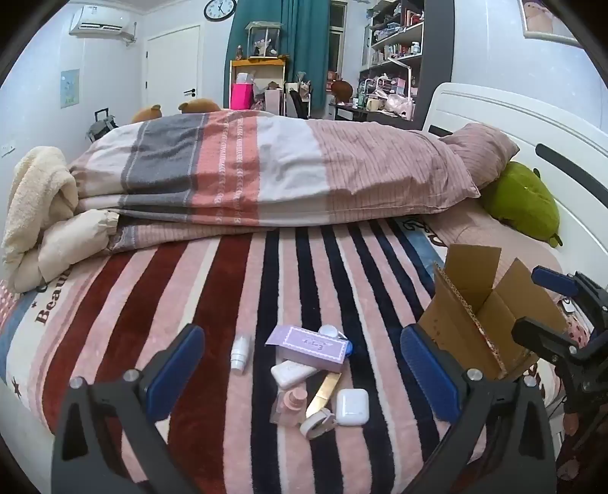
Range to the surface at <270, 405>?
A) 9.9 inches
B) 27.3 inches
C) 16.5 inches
A
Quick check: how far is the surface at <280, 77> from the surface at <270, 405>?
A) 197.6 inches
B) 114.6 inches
B
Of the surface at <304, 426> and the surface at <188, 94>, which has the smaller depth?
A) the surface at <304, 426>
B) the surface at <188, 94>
A
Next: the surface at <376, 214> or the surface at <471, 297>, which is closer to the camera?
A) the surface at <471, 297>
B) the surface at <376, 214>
A
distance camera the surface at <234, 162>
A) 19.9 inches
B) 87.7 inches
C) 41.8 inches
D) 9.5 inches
A
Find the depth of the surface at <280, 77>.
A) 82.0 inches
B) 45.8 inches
A
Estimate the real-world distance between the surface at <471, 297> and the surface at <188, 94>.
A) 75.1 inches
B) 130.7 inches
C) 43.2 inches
B
